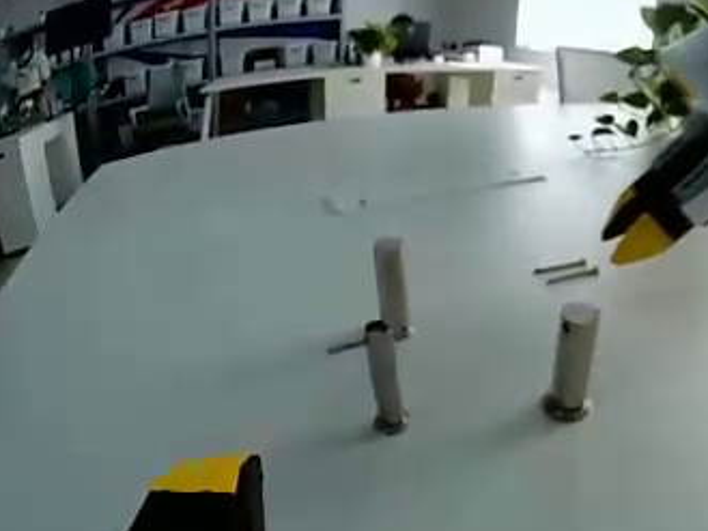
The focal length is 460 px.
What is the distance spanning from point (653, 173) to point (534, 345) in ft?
0.53

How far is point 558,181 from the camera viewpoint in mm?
561

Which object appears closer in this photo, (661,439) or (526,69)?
(661,439)

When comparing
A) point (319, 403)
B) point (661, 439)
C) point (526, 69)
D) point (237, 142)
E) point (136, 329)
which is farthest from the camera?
point (526, 69)

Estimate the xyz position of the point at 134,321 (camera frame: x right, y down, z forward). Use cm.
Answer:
(-19.0, 4.5, 35.3)

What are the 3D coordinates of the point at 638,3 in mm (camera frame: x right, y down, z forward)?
(1862, -1936, 2399)

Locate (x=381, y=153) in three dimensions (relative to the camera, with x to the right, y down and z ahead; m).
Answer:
(0.041, -0.181, 0.730)

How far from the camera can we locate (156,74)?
13.925ft

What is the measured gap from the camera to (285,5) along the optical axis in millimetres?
4372

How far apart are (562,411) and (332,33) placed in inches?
202.38

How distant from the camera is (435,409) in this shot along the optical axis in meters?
0.24

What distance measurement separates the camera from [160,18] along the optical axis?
4110 millimetres

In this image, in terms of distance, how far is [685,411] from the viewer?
197 mm

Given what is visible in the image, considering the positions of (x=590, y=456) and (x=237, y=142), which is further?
(x=237, y=142)

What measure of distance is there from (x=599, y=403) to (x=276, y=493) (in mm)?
181

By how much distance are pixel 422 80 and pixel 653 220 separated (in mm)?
3716

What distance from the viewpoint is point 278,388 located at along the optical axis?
0.887 feet

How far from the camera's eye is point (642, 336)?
26.2 centimetres

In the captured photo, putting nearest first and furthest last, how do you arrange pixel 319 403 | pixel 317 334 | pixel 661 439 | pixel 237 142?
pixel 661 439 → pixel 319 403 → pixel 317 334 → pixel 237 142

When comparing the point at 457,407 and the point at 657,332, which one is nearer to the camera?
the point at 457,407

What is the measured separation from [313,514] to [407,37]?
386.7cm

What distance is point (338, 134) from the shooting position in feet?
2.96

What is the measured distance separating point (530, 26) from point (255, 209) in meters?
4.15
